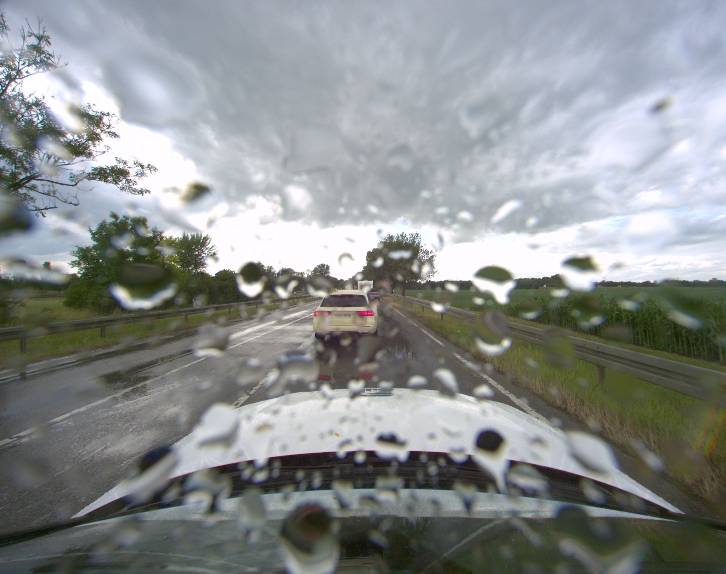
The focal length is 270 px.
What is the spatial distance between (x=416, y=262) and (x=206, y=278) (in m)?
29.9

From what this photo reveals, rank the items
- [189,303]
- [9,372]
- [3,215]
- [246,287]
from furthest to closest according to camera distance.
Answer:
[246,287] > [189,303] > [3,215] > [9,372]

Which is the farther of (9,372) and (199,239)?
(199,239)

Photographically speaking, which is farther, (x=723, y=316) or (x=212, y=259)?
(x=212, y=259)

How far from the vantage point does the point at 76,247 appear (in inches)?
1186

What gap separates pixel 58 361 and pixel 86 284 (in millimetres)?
33168

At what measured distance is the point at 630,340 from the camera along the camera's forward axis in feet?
37.0

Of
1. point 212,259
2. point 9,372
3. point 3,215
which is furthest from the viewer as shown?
point 212,259

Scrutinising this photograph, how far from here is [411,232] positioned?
155ft

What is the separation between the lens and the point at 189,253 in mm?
45059

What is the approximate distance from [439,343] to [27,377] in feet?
33.9

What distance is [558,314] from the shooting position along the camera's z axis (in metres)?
15.4

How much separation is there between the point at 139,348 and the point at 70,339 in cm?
184

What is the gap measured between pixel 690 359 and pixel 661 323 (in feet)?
7.95

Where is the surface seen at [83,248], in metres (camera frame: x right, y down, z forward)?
(-32.03, -4.12, 30.59)

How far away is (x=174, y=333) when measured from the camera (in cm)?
1033

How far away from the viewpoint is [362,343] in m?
7.05

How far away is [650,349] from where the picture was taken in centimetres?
938

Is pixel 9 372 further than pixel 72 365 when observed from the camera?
No

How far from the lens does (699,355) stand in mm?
8906

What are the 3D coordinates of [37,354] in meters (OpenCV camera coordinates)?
(-8.34, 1.72, 6.85)

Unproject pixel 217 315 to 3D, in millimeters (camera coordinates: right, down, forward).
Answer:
(-9009, 1774, 16268)

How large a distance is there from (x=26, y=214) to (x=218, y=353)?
424 inches
